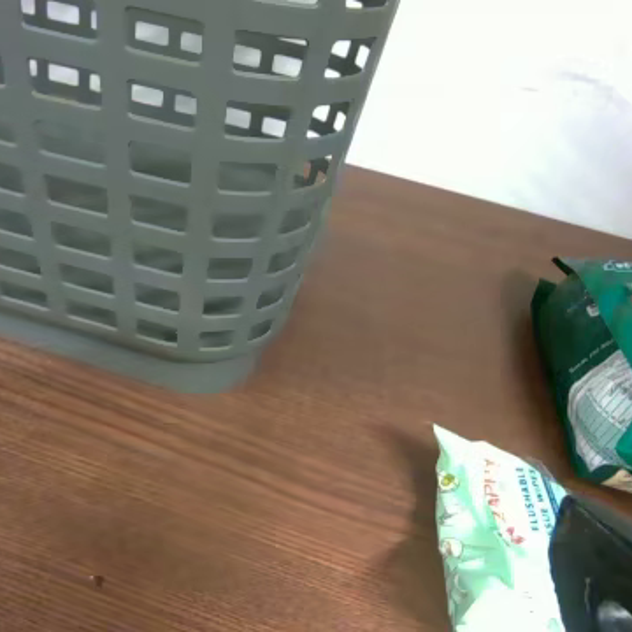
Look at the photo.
Compute the depth of the wipes packet seen at [497, 525] in camera coordinates. (Unit: inches) Round it.
Answer:
9 inches
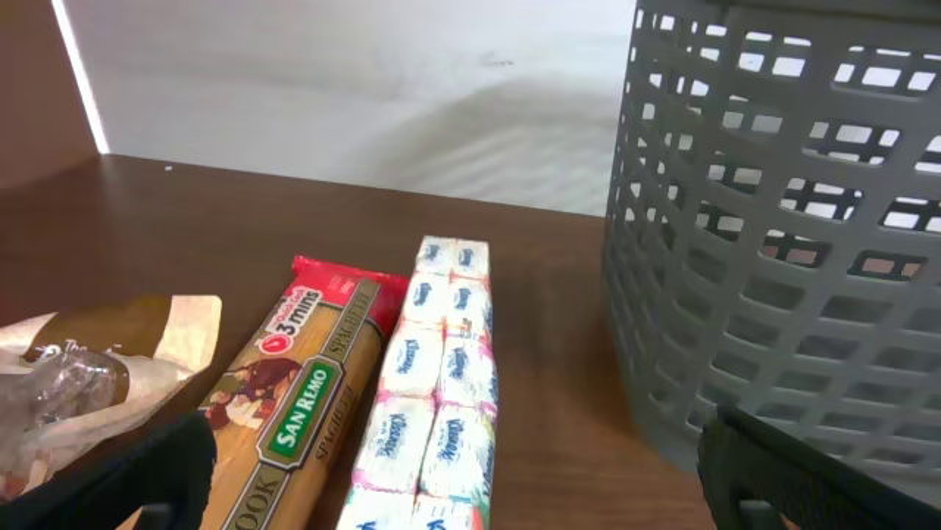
Compute the depth of the spaghetti packet seen at [287, 412] in camera coordinates. (Unit: inches) Round it.
Answer:
10 inches
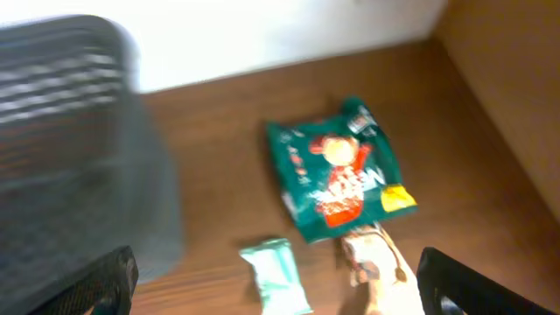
Compute the depth of the green bag seen at [337, 171] in camera coordinates. (Unit: inches) Round it.
Answer:
18 inches
